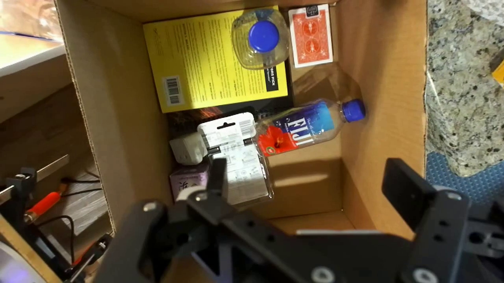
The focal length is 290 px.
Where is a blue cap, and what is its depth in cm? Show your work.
Pixel: (263, 32)
Edges: (264, 20), (264, 52)
Size in the image = 52 − 20 = 32 px
True size ≈ 3.0 cm
Distance = focal length × true size ÷ size in the image = 290 × 3.0 ÷ 32 = 27.2 cm
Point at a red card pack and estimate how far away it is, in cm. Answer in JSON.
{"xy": [308, 18], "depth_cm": 47.0}
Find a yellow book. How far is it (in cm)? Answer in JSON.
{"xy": [202, 78], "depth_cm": 46.1}
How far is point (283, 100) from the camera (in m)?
0.498
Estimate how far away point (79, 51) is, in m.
0.256
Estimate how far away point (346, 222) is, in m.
0.538
